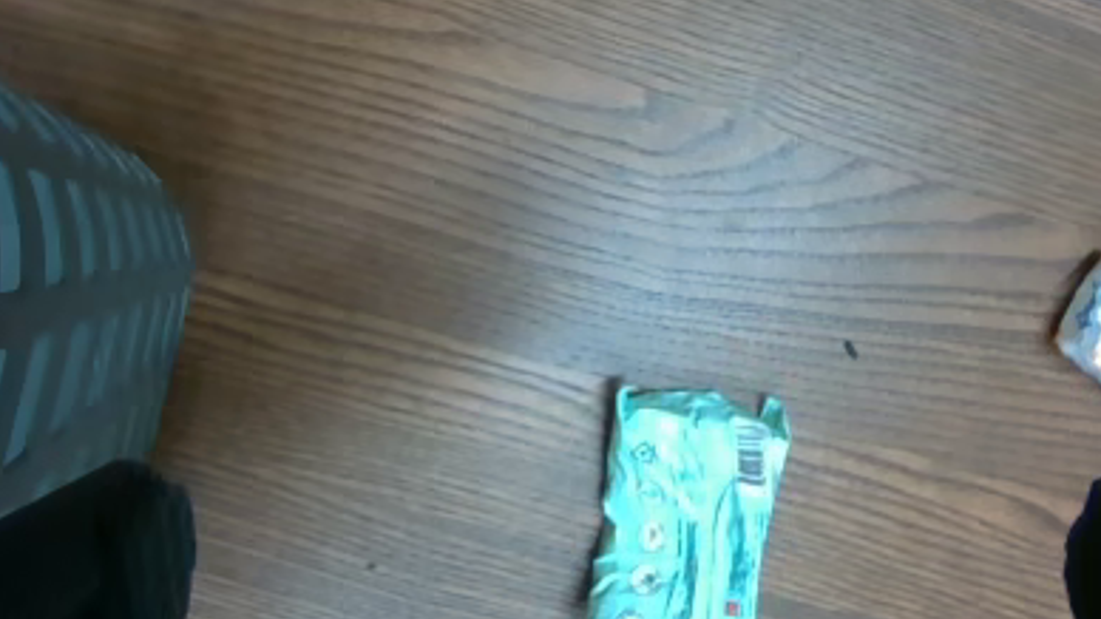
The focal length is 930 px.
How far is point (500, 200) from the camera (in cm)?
38.6
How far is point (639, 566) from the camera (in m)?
0.367
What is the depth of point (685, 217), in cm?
39.8
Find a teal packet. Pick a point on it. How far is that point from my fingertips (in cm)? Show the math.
Where the fingertips would meet: at (611, 519), depth ≈ 9.5 cm
Teal packet: at (693, 450), depth ≈ 37.1 cm
Ahead = object depth − fingertip depth = 37.1 − 9.5 = 27.6 cm
Right of the fingertips ≈ 3.0 cm
Down from the fingertips ≈ 7.0 cm
Total distance = √(ahead² + right² + down²) = √(27.6² + 3.0² + 7.0²) = 28.6 cm
